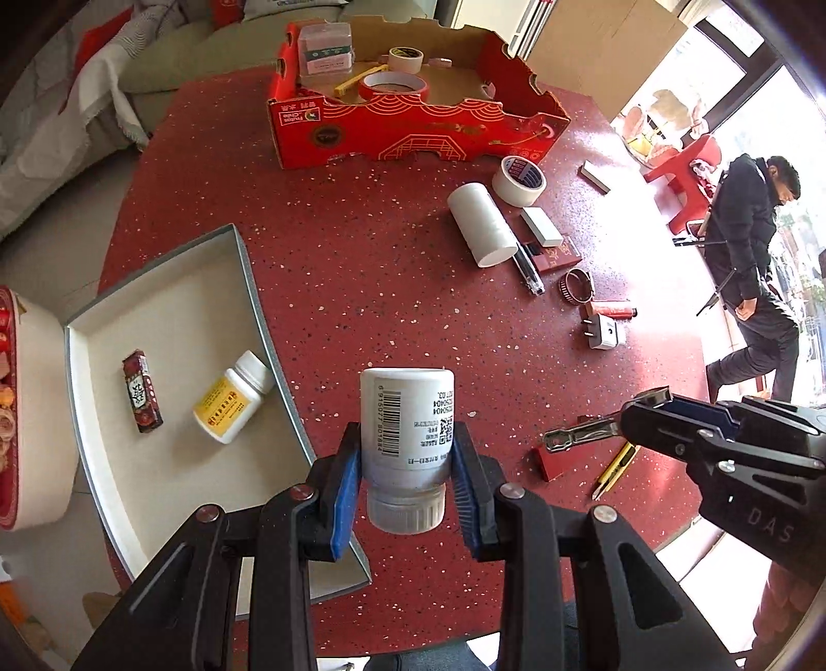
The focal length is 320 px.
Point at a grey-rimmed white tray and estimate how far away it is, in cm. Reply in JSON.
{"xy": [171, 289], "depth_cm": 22.1}
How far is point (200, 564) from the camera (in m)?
0.048
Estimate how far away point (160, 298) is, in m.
0.218
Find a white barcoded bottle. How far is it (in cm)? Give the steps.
Location: (406, 413)
Endpoints: (361, 451), (450, 451)
Span in the image = 450 - 361 = 89 px
Real span ~ 2.9 cm
Depth = focal length * real span / span in the image = 320 * 2.9 / 89 = 10.4 cm
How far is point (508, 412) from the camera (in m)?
0.250
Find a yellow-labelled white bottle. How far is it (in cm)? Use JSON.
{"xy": [233, 400], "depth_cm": 18.3}
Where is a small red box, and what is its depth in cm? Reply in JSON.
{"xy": [142, 393], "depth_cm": 19.0}
